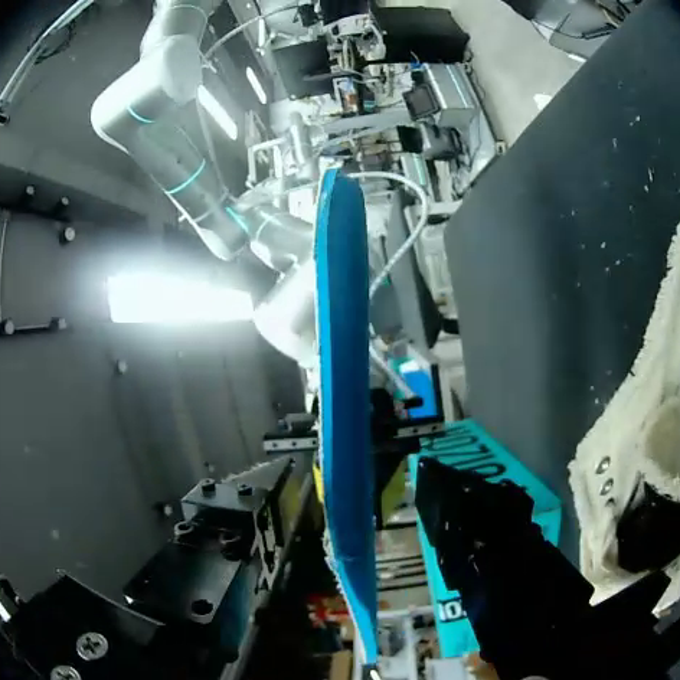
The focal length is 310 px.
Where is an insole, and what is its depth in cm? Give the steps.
Position in the image: (345, 405)
Edge pixels: (320, 417), (369, 415)
Span in the image = √((369 - 320)² + (417 - 415)²) = 49 px
Physical span ≈ 1.3 cm
Distance = focal length · physical span / span in the image = 310 · 1.3 / 49 = 8.2 cm
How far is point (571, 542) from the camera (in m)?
0.231
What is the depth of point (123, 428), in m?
2.074
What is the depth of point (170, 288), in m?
2.062
